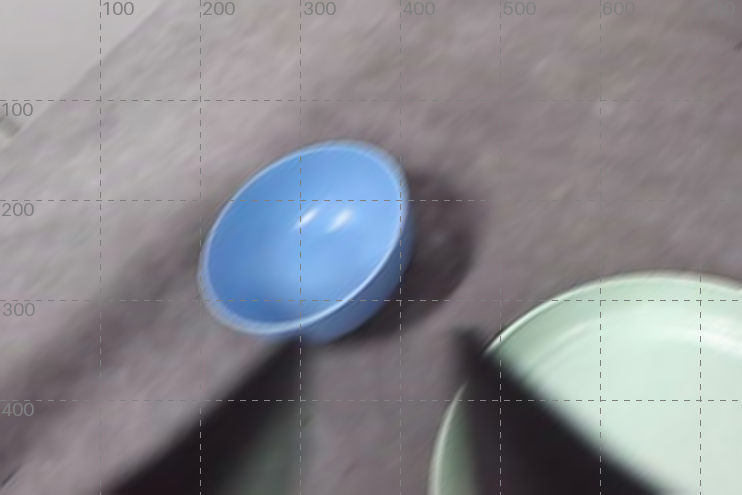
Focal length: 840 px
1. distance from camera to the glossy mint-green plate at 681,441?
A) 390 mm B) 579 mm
A
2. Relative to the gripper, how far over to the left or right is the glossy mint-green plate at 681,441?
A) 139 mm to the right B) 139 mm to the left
A
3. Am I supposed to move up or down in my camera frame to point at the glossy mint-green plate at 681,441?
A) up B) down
B
